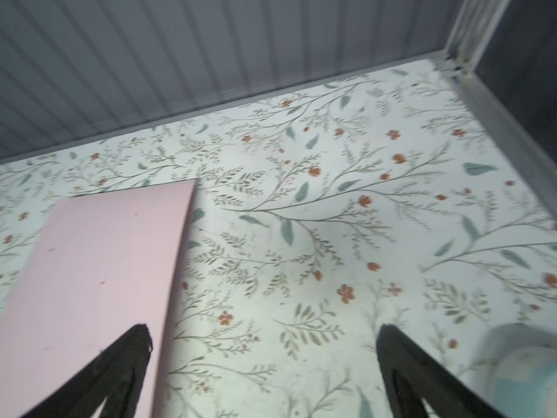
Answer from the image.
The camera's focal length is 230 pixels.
[request] Depth reading at the spot at [2, 218] in millimetres? Leave out the unit.
[reply] 382
[request] Depth reading at the spot at [211, 157] in millimetres? Leave out the unit.
[reply] 367
[request] Depth reading at the spot at [220, 347] in millimetres? Leave out the unit.
[reply] 237
[request] Depth reading at the spot at [11, 126] in millimetres? Leave out the unit.
[reply] 450
[request] Depth reading at the spot at [21, 106] in millimetres? Leave out the unit.
[reply] 418
[request] Depth reading at the spot at [67, 145] in millimetres? Leave out the unit.
[reply] 475
[request] Does the spot at [101, 214] fall at a range of less than 200 mm from the camera?
[reply] No.
[request] The spot at [220, 347] is how far from the spot at [211, 157] in millimetres? Leave out the unit.
[reply] 251
